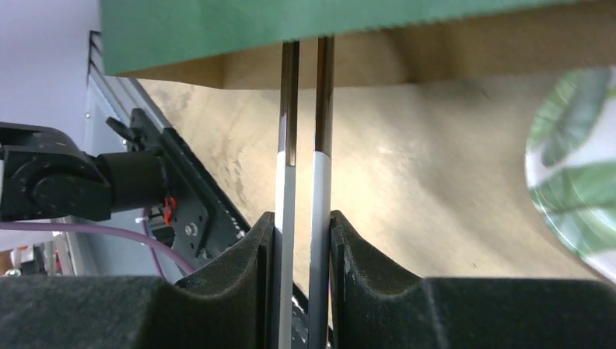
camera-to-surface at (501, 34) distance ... 14.5 cm
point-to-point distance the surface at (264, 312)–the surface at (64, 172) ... 26.8 cm
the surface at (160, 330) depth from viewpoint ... 3.9 cm
